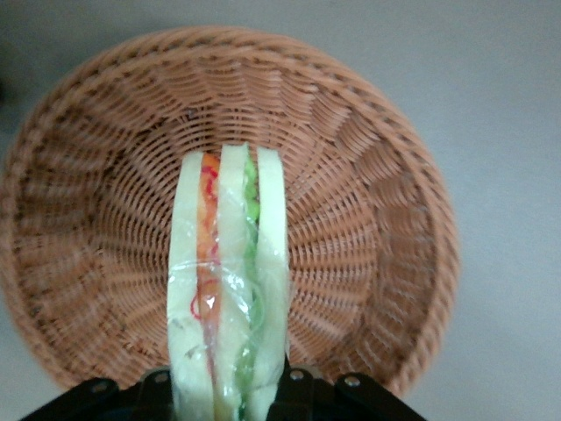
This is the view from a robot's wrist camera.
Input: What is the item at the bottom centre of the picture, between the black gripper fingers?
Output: A wrapped sandwich
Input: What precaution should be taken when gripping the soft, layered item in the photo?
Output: It should be held with gentle pressure so that its layers are not crushed.
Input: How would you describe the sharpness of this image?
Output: The image is somewhat soft and slightly blurred.
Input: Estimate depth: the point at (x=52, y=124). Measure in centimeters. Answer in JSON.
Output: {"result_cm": 19.2}
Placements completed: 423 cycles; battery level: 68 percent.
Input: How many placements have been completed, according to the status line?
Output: 423 cycles
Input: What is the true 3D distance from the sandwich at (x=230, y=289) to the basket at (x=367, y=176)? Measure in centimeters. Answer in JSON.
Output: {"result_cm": 13.6}
